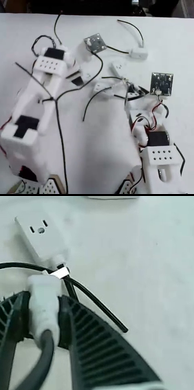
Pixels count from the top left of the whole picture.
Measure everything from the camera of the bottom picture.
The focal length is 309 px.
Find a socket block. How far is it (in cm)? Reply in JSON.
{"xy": [39, 230], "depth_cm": 25.5}
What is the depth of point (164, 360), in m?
0.210
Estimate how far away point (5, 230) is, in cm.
28.5
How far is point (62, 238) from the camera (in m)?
0.251
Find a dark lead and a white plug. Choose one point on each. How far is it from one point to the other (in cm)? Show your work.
Dark lead: pixel (102, 306), depth ≈ 22.8 cm
White plug: pixel (44, 286), depth ≈ 14.3 cm
Offset across the image ≈ 4.6 cm
Depth offset = 22.8 - 14.3 = 8.5 cm
Total distance = √(offset across the image² + depth offset²) = √(4.6² + 8.5²) = 9.7 cm
